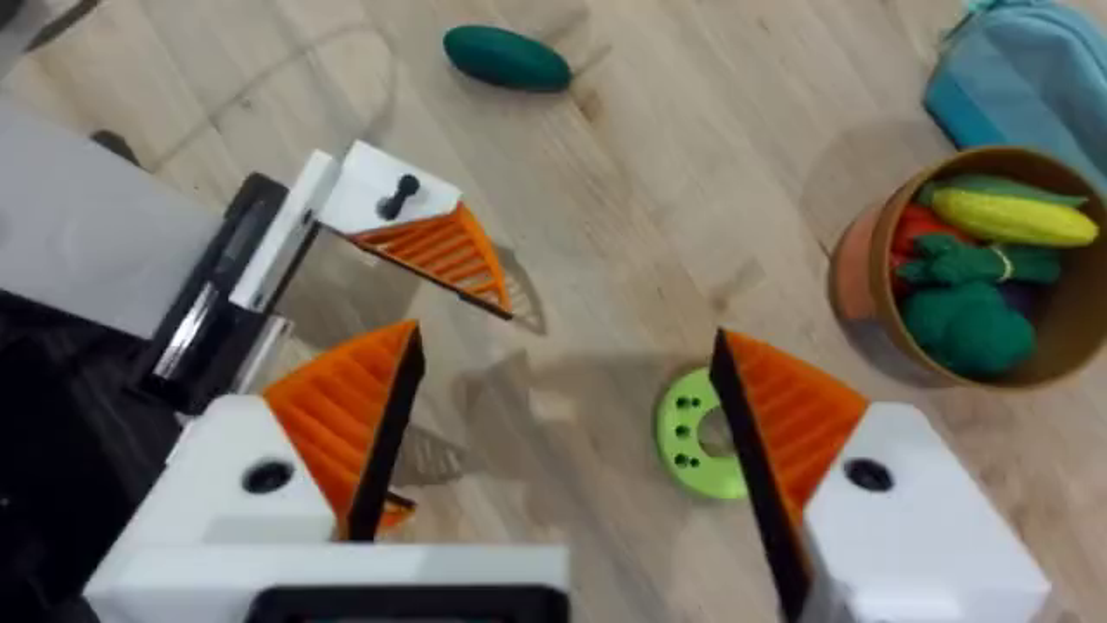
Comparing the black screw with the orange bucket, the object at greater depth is the orange bucket.
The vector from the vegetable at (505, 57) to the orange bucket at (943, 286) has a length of 311 millimetres.
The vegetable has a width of 37 millimetres.
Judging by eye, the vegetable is 429 millimetres from the camera.
